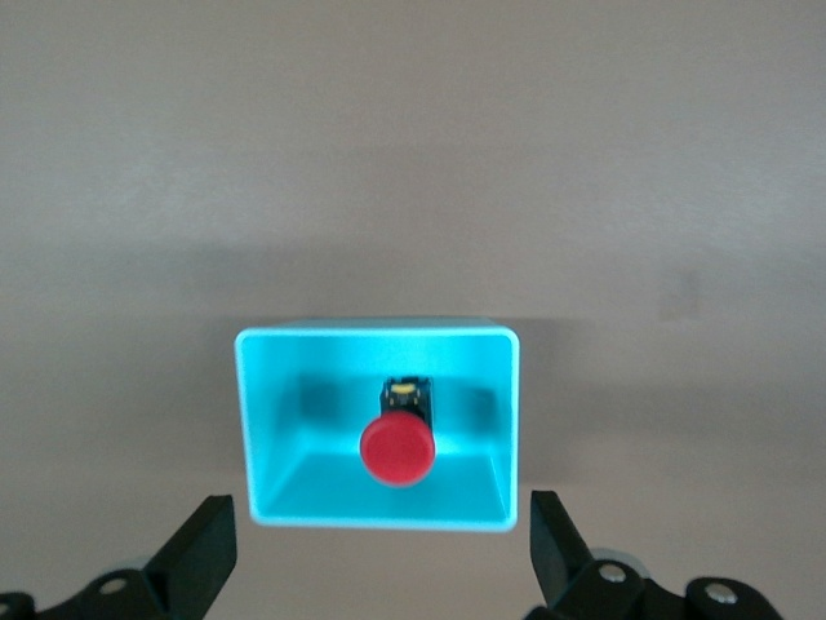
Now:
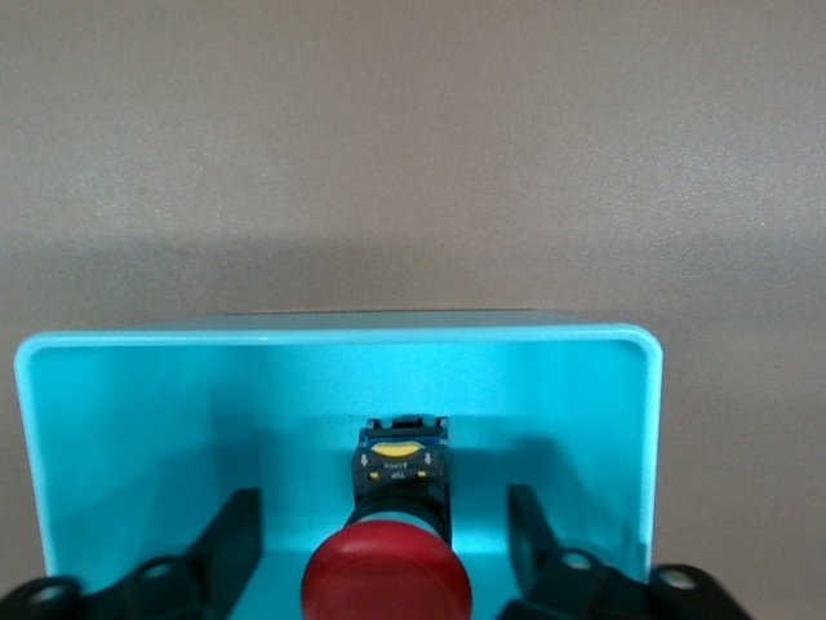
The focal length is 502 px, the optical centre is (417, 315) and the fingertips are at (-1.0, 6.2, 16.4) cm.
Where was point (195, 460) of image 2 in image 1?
[293, 398]
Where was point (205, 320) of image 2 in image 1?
[308, 321]
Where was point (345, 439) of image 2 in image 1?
[375, 389]
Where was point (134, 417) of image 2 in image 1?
[271, 373]
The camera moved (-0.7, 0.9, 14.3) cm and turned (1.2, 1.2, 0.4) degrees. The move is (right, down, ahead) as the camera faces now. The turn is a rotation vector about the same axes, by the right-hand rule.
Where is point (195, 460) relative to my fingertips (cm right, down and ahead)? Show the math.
In image 1: (293, 398)
Lens distortion: small
With the camera's turn undone = (293, 398) rotated by (-1.2, -1.2, -0.4) degrees = (282, 410)
Disparity in x = 282 - 195 = 87 px
Pixels from centre = 282 - 417 = -135 px
Depth = (focal length * move right - pixels from centre * move ahead) / disparity = (502 * (-0.7) - (-135) * 14.3) / 87 = (-351.4 - (-1930.5)) / 87 = 1579.1 / 87 = 18.2 cm
Right of the camera = (x - centre x) * depth / focal length = (195 - 417) * 18.2 / 502 = -8.0 cm
Down from the camera = (y - centre y) * depth / focal length = (460 - 315) * 18.2 / 502 = 5.3 cm
From the fingertips = (right, down, depth) - fingertips = (-8.0, 5.3, 18.2) - (-1.0, 6.2, 16.4) = (-7.0, -0.9, 1.8) cm
Between the fingers? no
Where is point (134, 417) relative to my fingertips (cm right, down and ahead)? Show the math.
In image 1: (271, 373)
Lens distortion: small
With the camera's turn undone = (271, 373) rotated by (-1.2, -1.2, -0.4) degrees = (260, 385)
Disparity in x = 260 - 134 = 126 px
Pixels from centre = 260 - 417 = -157 px
Depth = (focal length * move right - pixels from centre * move ahead) / disparity = (502 * (-0.7) - (-157) * 14.3) / 126 = (-351.4 - (-2245.1)) / 126 = 1893.7 / 126 = 15.0 cm
Right of the camera = (x - centre x) * depth / focal length = (134 - 417) * 15.0 / 502 = -8.5 cm
Down from the camera = (y - centre y) * depth / focal length = (417 - 315) * 15.0 / 502 = 3.0 cm
From the fingertips = (right, down, depth) - fingertips = (-8.5, 3.0, 15.0) - (-1.0, 6.2, 16.4) = (-7.5, -3.2, -1.4) cm
Between the fingers? no
